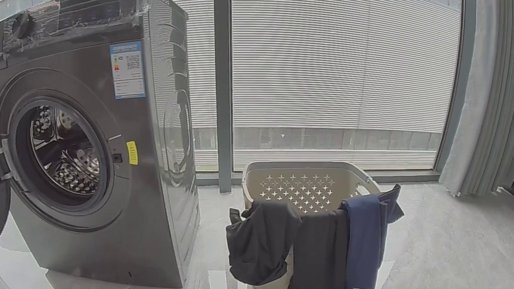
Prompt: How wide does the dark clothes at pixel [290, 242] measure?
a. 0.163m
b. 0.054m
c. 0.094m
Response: a. 0.163m

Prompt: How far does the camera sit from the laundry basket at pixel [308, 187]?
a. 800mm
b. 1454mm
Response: a. 800mm

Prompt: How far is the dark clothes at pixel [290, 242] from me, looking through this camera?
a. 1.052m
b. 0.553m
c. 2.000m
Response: b. 0.553m

